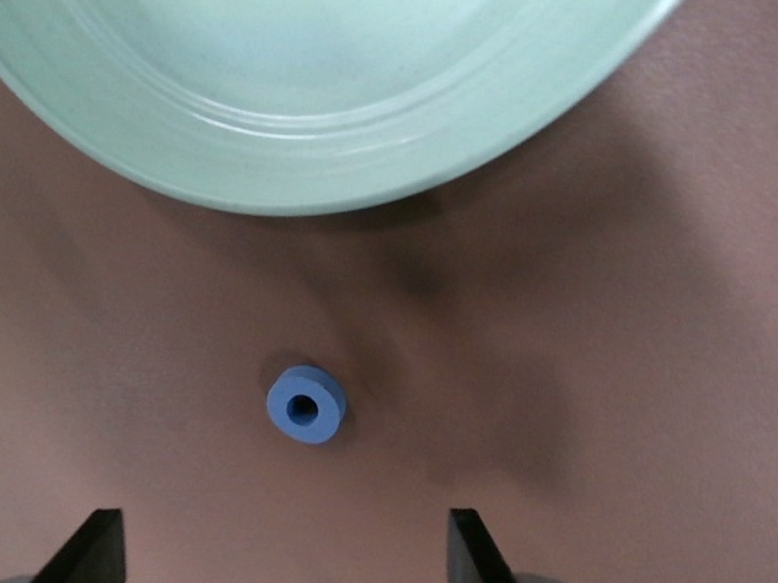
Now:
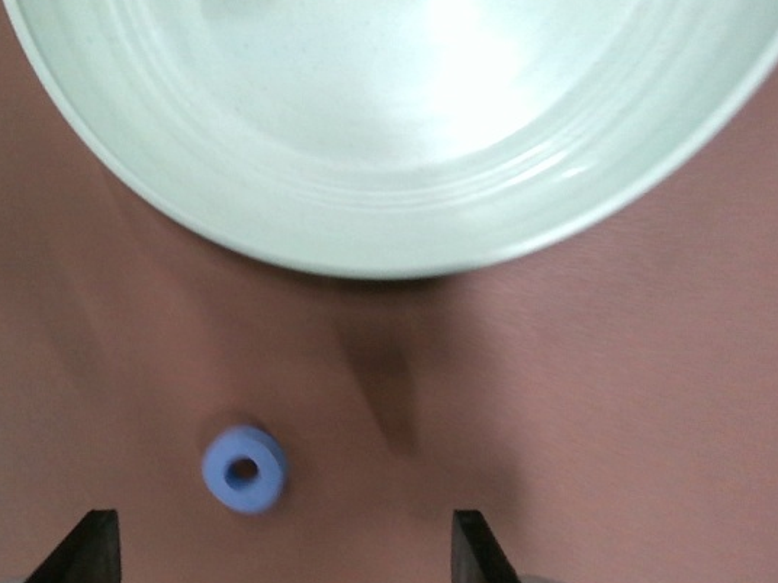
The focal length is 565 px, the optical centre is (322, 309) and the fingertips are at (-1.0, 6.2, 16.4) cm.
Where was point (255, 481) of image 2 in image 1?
[316, 415]
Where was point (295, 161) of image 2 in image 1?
[272, 97]
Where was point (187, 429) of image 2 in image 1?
[249, 377]
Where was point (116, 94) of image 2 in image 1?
[86, 78]
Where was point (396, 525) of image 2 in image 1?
[460, 438]
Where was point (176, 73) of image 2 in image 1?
[137, 35]
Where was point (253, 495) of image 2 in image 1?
[316, 427]
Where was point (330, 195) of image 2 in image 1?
[313, 124]
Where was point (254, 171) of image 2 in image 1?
[234, 120]
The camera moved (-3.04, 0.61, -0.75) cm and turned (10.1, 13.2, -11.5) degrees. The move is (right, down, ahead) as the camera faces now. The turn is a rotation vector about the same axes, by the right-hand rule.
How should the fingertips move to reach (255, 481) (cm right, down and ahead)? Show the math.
Match in image 1: (316, 415)
Lens distortion: small
Without the rotation = (316, 415) rotated by (-10.1, -13.2, 11.5) degrees = (146, 511)
Shift in x = 146 - 255 = -109 px
Pixels from centre = 146 - 322 = -176 px
Depth = (focal length · move right - pixels from centre · move ahead) / shift = (565 · (-3.04) - (-176) · (-0.75)) / (-109) = (-1717.6 - 132) / (-109) = -1849.6 / (-109) = 17.0 cm
Right of the camera = (x - centre x) · depth / focal length = (255 - 322) · 17.0 / 565 = -2.0 cm
Down from the camera = (y - centre y) · depth / focal length = (481 - 309) · 17.0 / 565 = 5.2 cm
Offset = (right, down, depth) - fingertips = (-2.0, 5.2, 17.0) - (-1.0, 6.2, 16.4) = (-1.0, -1.0, 0.6) cm
Between the fingers? maybe
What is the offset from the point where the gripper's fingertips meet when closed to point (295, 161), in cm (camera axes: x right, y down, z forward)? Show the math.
Match in image 1: (272, 97)
Lens distortion: small
Without the rotation = (272, 97) rotated by (-10.1, -13.2, 11.5) degrees = (176, 180)
Shift in x = 176 - 295 = -119 px
Pixels from centre = 176 - 322 = -146 px
Depth = (focal length · move right - pixels from centre · move ahead) / shift = (565 · (-3.04) - (-146) · (-0.75)) / (-119) = (-1717.6 - 109.5) / (-119) = -1827.1 / (-119) = 15.4 cm
Right of the camera = (x - centre x) · depth / focal length = (295 - 322) · 15.4 / 565 = -0.7 cm
Down from the camera = (y - centre y) · depth / focal length = (161 - 309) · 15.4 / 565 = -4.0 cm
Offset = (right, down, depth) - fingertips = (-0.7, -4.0, 15.4) - (-1.0, 6.2, 16.4) = (0.3, -10.2, -1.0) cm
Between the fingers? no
